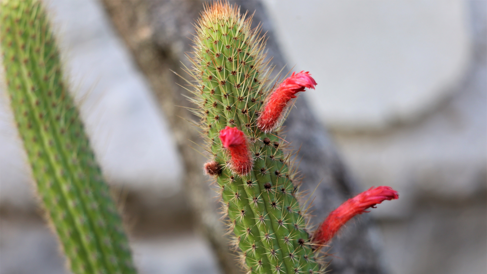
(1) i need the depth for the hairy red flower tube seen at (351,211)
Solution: About 17.2 centimeters.
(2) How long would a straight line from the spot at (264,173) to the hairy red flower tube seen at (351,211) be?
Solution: About 4.2 centimeters.
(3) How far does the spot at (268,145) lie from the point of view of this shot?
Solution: About 16.4 centimeters.
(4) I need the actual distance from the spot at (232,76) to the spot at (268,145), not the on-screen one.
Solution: About 3.2 centimeters.
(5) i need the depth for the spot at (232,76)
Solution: About 16.0 centimeters.
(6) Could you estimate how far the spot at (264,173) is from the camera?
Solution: About 16.3 centimeters.
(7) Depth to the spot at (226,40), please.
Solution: About 16.0 centimeters.
